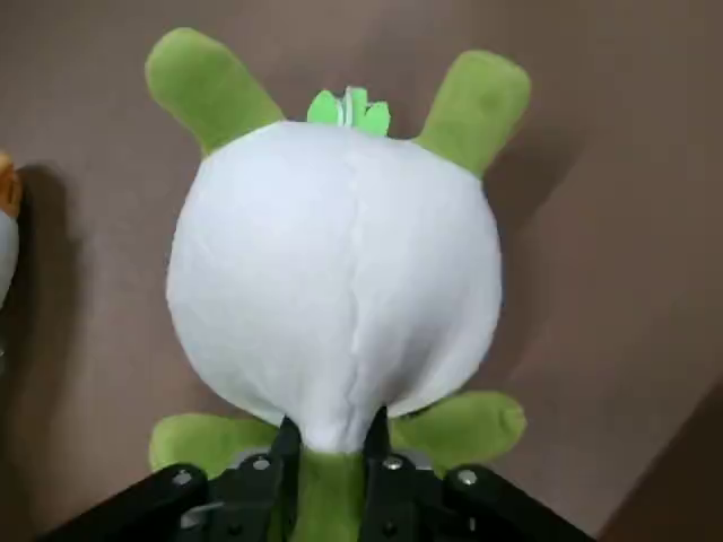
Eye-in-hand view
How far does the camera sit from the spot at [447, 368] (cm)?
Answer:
The spot at [447, 368] sits about 15.2 cm away.
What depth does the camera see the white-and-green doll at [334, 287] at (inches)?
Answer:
Depth: 5.1 in.
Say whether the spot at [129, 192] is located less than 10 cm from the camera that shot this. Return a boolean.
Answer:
false
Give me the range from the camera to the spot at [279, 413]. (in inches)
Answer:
Around 5.8 in.
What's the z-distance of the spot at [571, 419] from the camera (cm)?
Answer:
I'd say 22.3 cm.
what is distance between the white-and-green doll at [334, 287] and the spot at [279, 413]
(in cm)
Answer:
5.1 cm or so.
